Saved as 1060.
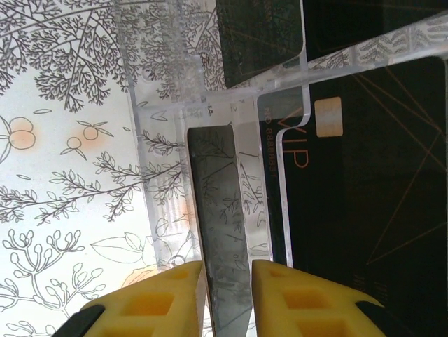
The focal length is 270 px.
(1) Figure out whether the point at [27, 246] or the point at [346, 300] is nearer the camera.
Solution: the point at [346, 300]
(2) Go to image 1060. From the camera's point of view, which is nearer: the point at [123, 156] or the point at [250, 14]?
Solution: the point at [250, 14]
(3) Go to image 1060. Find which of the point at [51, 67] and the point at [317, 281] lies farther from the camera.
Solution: the point at [51, 67]
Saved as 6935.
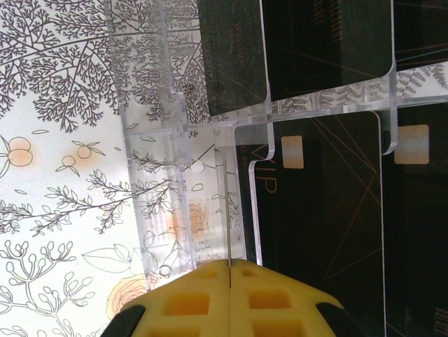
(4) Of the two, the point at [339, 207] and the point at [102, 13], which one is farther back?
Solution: the point at [102, 13]
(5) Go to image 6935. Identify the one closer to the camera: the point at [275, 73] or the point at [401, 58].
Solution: the point at [401, 58]
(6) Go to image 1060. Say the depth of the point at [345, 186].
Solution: 80 millimetres
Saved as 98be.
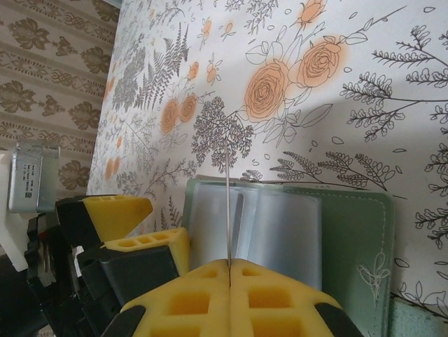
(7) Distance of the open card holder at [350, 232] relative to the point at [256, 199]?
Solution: 56 millimetres
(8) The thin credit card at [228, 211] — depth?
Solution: 159 millimetres
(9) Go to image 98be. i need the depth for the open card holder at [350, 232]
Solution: 121 millimetres
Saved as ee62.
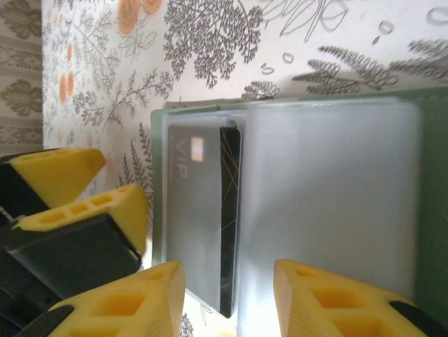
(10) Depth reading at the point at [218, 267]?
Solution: 124 millimetres
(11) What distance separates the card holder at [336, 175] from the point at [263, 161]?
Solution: 28 millimetres
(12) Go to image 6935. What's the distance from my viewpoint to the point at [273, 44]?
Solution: 94 millimetres
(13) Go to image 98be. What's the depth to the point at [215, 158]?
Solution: 217 millimetres
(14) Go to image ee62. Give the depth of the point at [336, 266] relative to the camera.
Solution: 85 millimetres
